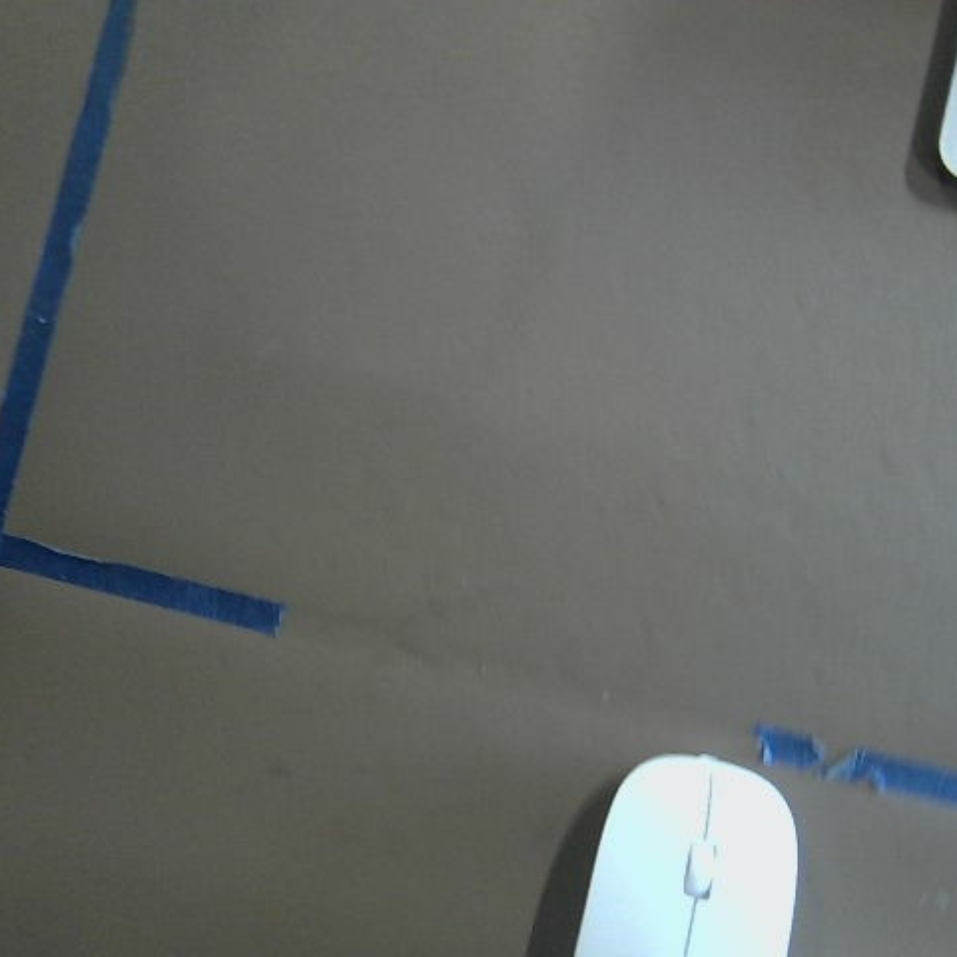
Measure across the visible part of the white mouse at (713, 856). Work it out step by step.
Actual size ~ 5.6 cm
Edges: (597, 856), (796, 856)
Apparent size = 796 - 597 = 199 px
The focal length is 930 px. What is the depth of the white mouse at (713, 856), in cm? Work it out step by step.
Depth = focal length * actual size / apparent size = 930 * 5.6 / 199 = 26.2 cm
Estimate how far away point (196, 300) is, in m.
0.28
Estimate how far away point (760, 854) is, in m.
0.26
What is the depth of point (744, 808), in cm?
26.0
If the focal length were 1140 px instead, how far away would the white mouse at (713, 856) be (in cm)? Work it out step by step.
Depth = focal length * actual size / apparent size = 1140 * 5.6 / 199 = 32.1 cm
